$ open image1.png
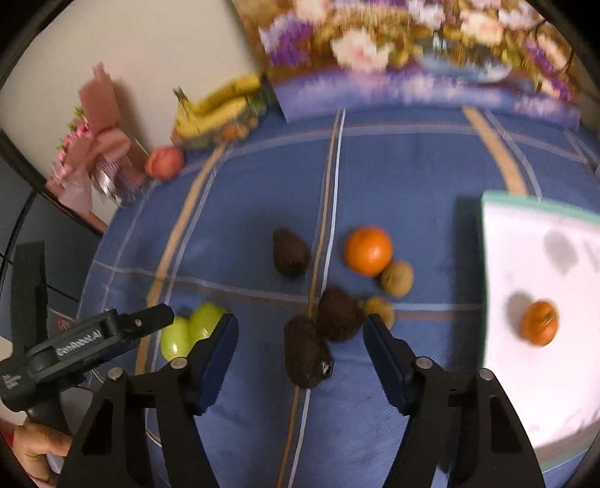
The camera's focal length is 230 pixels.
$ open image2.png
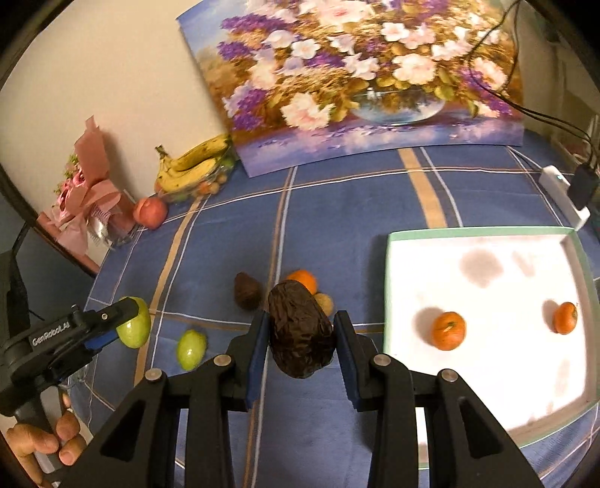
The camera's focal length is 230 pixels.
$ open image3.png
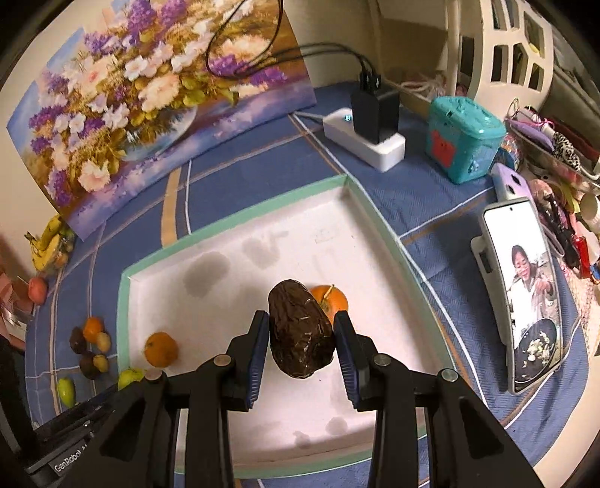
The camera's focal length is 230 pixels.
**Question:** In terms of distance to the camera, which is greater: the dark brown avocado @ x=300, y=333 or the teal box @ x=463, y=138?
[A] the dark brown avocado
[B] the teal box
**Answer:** [B] the teal box

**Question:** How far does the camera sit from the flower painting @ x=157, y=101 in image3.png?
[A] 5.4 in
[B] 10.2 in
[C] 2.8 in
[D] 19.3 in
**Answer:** [B] 10.2 in

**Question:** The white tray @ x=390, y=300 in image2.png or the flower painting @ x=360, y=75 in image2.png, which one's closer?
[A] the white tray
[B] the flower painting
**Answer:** [A] the white tray

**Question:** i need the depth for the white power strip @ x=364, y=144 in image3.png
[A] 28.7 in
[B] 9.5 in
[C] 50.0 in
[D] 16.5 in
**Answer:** [B] 9.5 in

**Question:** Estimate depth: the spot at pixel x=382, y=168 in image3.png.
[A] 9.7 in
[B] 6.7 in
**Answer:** [A] 9.7 in

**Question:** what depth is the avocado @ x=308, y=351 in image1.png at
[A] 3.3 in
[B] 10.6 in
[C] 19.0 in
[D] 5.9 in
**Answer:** [D] 5.9 in

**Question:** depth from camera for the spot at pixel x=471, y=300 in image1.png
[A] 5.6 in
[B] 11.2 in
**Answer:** [A] 5.6 in

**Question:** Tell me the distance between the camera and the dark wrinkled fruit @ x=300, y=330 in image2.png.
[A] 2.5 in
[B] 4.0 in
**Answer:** [B] 4.0 in

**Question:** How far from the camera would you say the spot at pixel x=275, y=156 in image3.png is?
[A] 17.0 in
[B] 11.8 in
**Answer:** [B] 11.8 in

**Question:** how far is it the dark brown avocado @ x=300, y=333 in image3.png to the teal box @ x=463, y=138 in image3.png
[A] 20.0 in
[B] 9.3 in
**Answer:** [B] 9.3 in

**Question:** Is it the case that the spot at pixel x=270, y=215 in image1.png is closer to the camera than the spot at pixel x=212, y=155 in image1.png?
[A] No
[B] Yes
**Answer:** [B] Yes

